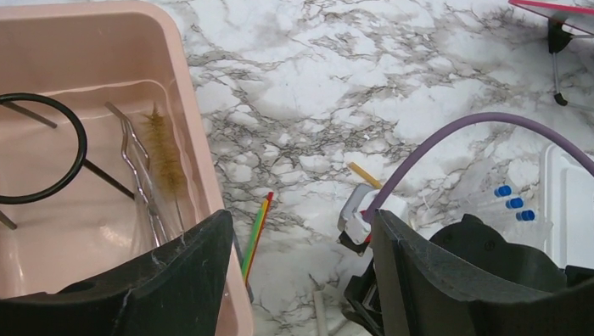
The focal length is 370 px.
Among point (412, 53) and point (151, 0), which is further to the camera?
point (412, 53)

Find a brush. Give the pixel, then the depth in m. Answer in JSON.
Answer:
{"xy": [164, 150], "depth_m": 0.379}

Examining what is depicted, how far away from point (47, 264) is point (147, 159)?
13.4 centimetres

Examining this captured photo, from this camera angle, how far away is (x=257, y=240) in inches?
16.37

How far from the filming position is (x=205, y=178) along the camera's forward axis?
0.278 meters

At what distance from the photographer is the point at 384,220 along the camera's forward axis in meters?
0.127

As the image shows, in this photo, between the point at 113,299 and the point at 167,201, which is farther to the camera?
the point at 167,201

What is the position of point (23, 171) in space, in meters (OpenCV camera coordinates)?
(-0.270, 0.004, 0.379)

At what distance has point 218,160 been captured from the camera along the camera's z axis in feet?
1.415

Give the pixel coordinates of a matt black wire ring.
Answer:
(84, 142)

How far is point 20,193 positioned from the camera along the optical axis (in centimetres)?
37.4

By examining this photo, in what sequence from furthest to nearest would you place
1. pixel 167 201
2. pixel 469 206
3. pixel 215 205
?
1. pixel 469 206
2. pixel 167 201
3. pixel 215 205

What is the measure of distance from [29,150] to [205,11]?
0.254 m

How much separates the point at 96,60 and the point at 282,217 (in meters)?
0.243

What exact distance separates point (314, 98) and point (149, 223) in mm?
247

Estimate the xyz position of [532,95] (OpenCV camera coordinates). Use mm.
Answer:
(392, -121, 584)

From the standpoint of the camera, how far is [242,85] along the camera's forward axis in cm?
46.1

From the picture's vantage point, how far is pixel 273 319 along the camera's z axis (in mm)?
403

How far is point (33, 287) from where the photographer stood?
0.357 m

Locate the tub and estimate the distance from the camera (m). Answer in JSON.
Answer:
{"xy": [195, 159], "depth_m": 0.285}
